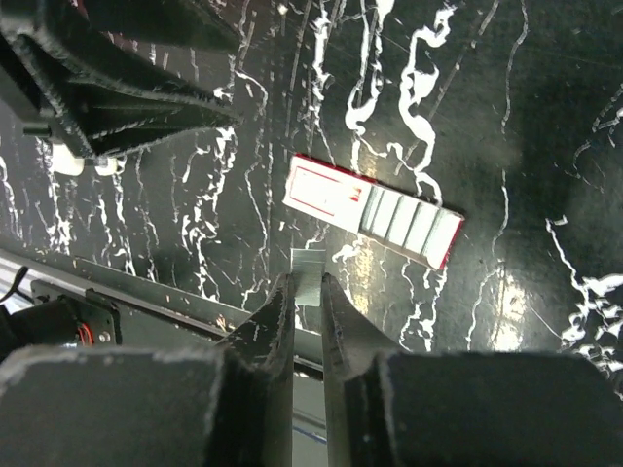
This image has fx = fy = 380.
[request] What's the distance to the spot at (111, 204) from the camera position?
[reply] 439 millimetres
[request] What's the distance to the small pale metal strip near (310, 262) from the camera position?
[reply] 148 millimetres
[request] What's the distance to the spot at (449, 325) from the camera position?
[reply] 270 millimetres
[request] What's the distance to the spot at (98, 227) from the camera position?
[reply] 460 millimetres
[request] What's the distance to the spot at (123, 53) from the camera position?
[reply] 148 millimetres
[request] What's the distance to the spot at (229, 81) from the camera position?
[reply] 321 millimetres
